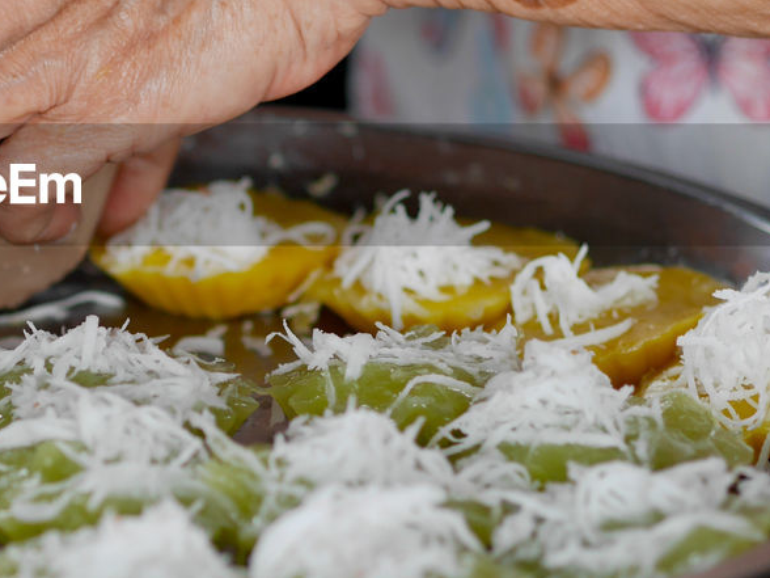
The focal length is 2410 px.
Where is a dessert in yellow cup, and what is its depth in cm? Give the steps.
Pixel: (428, 266)
Endpoints: (314, 282), (576, 249)
Apparent span = sqrt((576 - 314)**2 + (282 - 249)**2) = 264 px
Actual span ~ 6.0 cm
Distance = focal length * actual span / apparent span = 2410 * 6.0 / 264 = 54.8 cm
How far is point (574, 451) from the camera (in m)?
0.457
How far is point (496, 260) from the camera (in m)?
0.557
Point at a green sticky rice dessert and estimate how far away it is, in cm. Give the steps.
Pixel: (373, 569)
Endpoints: (249, 576), (524, 573)
Apparent span = sqrt((524 - 249)**2 + (576 - 573)**2) = 275 px
Actual span ~ 4.7 cm
Distance = focal length * actual span / apparent span = 2410 * 4.7 / 275 = 41.2 cm
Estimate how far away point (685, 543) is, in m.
0.421
